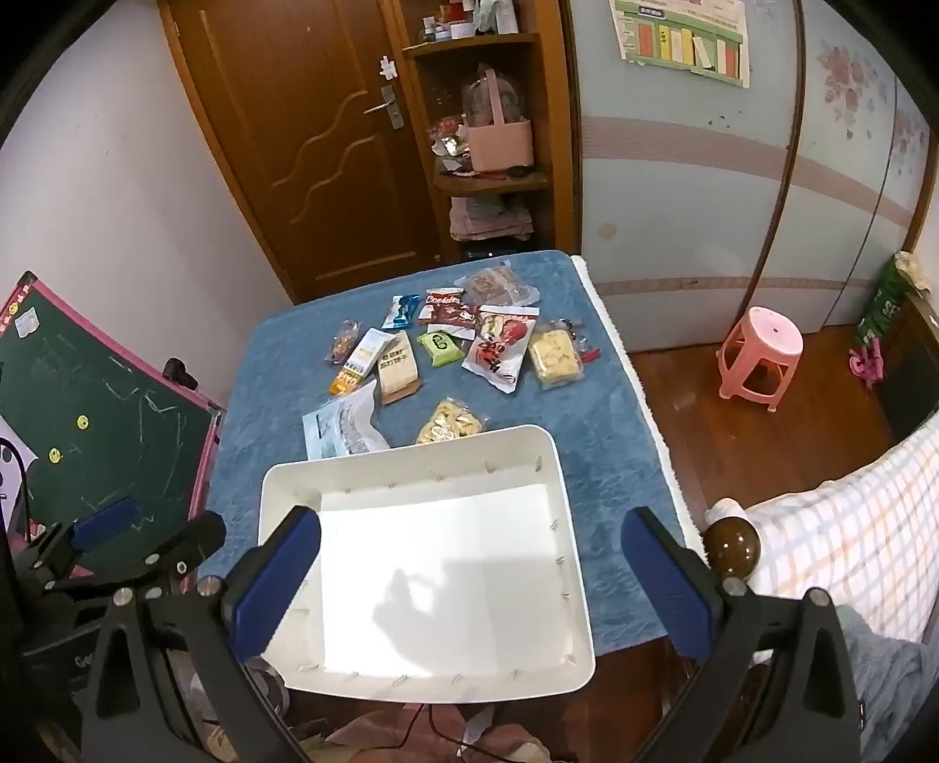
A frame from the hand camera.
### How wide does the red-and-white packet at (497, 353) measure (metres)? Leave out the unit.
0.068

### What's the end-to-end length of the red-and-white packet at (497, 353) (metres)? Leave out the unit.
0.108

